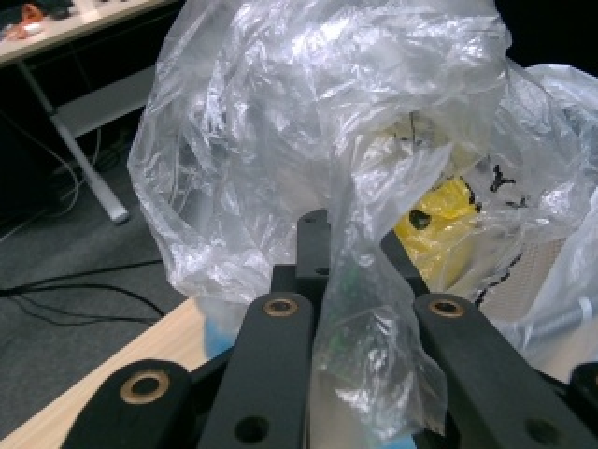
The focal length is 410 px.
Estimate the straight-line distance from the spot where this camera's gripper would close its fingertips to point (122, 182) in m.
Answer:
1.99

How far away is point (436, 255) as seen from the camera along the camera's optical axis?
0.13 metres

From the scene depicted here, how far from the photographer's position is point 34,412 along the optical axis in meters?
1.15

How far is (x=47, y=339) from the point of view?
4.353ft

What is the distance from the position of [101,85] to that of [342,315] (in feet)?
6.57

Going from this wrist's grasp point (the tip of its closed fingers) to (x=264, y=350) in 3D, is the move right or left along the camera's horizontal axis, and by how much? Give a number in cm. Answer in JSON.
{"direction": "left", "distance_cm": 1.8}

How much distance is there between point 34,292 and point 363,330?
173.6 cm

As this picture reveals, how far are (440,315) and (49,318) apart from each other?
63.38 inches

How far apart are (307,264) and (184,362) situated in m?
0.43

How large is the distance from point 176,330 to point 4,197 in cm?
151.6

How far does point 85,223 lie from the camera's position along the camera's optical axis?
1.74 m

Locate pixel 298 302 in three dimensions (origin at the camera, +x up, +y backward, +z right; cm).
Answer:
(-1.5, -7.6, 0.0)

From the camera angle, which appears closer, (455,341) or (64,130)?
(455,341)

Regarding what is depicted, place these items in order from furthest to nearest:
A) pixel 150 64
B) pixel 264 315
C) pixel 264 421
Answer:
1. pixel 150 64
2. pixel 264 315
3. pixel 264 421

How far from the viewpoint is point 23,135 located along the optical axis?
1703 millimetres

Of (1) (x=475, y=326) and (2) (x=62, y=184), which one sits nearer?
(1) (x=475, y=326)

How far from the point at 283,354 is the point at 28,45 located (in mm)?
1483

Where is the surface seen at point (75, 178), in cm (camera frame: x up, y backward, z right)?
(21.9, -193.8, -106.8)

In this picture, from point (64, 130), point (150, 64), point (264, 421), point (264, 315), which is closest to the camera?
point (264, 421)

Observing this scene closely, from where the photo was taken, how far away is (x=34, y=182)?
1583 mm

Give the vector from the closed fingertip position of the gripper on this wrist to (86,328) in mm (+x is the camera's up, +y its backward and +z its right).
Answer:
(-336, -1224, -712)

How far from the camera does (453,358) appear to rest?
0.203 ft

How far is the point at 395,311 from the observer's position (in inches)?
2.91

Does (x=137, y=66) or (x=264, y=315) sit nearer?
(x=264, y=315)

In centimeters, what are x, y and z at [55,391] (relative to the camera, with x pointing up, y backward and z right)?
(-49.2, -119.0, -71.7)

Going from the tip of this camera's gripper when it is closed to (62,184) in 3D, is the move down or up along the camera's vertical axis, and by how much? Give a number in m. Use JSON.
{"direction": "up", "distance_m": 0.201}

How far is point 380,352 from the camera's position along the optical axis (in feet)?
0.23
